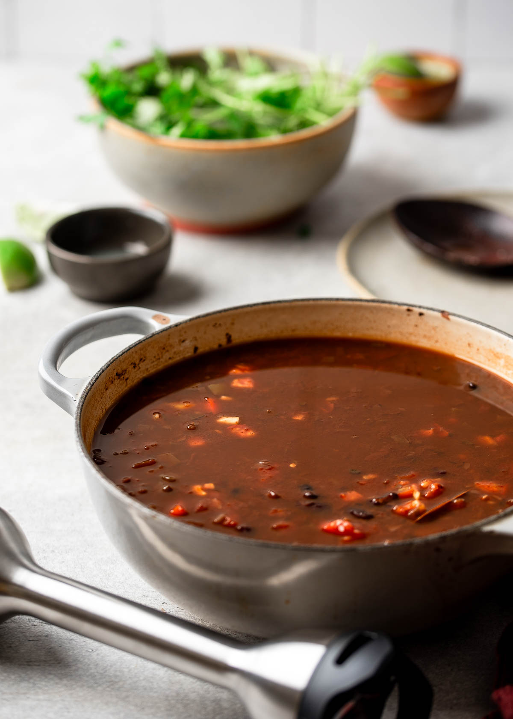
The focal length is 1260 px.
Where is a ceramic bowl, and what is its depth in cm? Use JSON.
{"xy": [229, 165], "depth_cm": 96.2}
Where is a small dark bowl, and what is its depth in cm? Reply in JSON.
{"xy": [109, 251], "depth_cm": 98.1}
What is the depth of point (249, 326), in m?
0.77
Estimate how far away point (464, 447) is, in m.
0.70
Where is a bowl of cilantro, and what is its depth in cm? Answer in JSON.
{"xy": [225, 132], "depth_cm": 102.1}
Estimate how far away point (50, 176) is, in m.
1.13
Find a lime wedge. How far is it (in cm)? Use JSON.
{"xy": [399, 65], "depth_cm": 121.4}
